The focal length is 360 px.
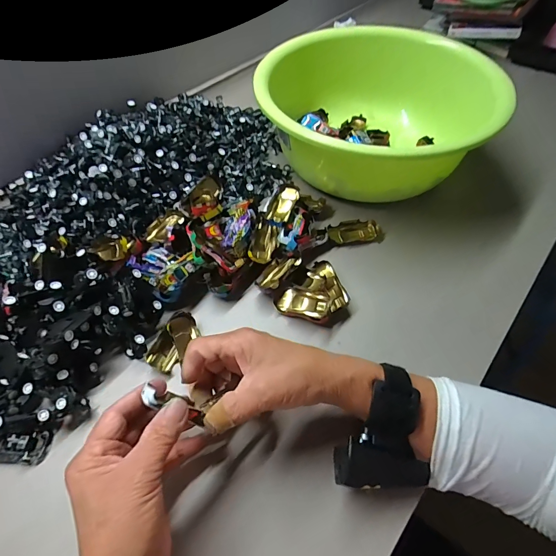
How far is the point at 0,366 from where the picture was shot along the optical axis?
0.34 meters

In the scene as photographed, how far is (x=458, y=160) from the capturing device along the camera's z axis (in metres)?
0.49

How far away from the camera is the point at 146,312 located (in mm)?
391

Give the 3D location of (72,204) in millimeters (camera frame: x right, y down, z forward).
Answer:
(-242, -87, 426)

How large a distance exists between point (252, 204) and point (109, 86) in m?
0.34

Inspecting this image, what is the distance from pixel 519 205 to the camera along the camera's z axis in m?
0.50

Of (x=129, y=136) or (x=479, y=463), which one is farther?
(x=129, y=136)

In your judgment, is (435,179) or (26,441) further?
(435,179)

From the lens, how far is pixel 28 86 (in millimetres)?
530

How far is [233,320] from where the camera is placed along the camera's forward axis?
1.322 feet

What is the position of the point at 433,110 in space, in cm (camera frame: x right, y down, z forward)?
(23.5, -25.3, 54.6)

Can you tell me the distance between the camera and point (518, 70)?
775 mm

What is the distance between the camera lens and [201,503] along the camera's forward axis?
0.30m

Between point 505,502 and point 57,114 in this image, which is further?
point 57,114

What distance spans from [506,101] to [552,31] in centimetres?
56.4

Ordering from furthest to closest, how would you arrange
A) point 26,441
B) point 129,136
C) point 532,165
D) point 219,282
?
point 532,165, point 129,136, point 219,282, point 26,441

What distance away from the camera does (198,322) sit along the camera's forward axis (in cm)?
39.7

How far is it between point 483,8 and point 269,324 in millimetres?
791

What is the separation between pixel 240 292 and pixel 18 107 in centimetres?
44.6

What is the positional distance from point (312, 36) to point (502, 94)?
26.7 centimetres

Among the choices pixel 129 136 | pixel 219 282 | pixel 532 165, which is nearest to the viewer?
pixel 219 282

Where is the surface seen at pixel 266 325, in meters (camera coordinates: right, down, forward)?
(-0.013, 0.052, 0.399)

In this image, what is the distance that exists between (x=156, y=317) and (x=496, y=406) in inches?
13.12
